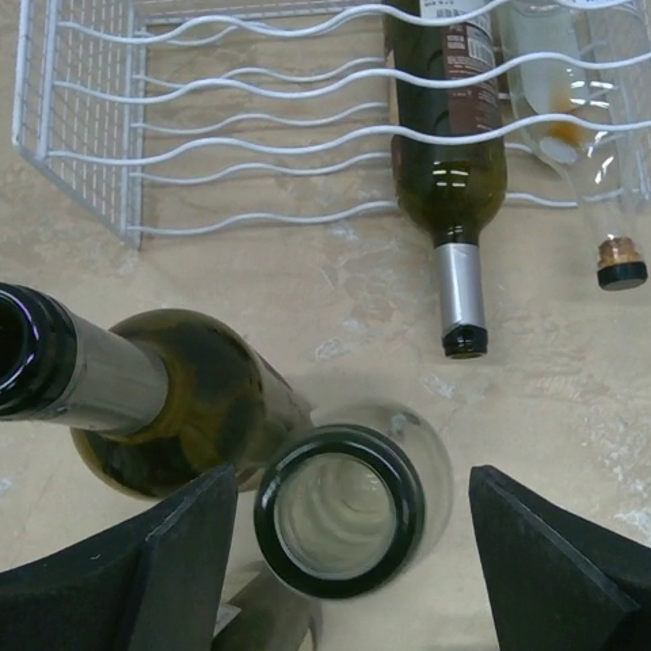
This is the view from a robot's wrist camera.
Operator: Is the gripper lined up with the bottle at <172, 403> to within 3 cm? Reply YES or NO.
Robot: NO
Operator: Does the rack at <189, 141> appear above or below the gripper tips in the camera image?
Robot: above
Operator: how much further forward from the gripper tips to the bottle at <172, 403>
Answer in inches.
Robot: around 1.6 in
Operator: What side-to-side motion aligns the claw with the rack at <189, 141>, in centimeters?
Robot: left: 12.5 cm
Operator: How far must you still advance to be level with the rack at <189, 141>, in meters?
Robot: around 0.349 m
